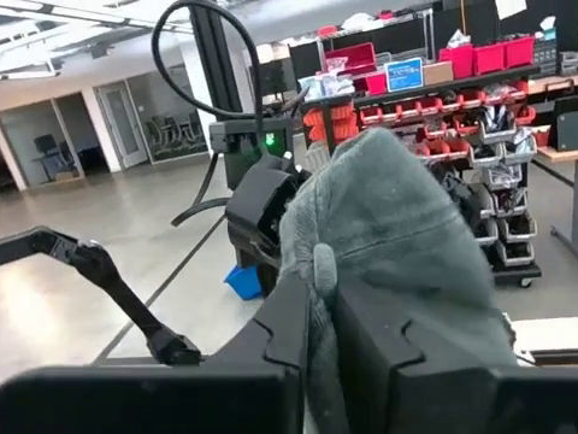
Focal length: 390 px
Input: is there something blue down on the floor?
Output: yes, a blue bin
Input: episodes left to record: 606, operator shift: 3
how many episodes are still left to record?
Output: 606 episodes
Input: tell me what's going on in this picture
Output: a black gripper is holding up a piece of grey fabric in a big indoor workspace, with a rack of mostly red and grey bins and some glass-fronted rooms behind it.
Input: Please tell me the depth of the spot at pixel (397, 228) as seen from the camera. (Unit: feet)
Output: Around 0.3 feet
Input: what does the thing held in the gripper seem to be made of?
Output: it looks like it's made of soft grey fabric.
